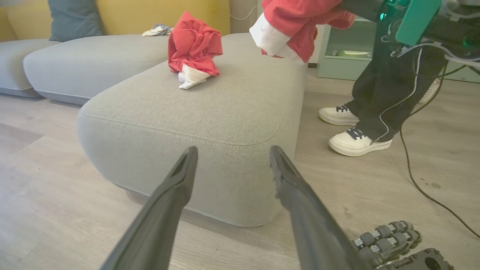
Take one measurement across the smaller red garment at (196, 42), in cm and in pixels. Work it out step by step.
Physical span ≈ 13.0 cm
Edges: (169, 40), (221, 45)
Span in pixels = √((221 - 169)² + (45 - 40)²) = 52 px
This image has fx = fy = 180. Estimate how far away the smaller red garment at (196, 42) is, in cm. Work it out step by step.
Depth = focal length · physical span / span in pixels = 180 · 13.0 / 52 = 45.0 cm
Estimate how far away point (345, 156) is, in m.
0.756
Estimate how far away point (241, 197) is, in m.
0.361
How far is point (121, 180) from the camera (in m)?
0.498
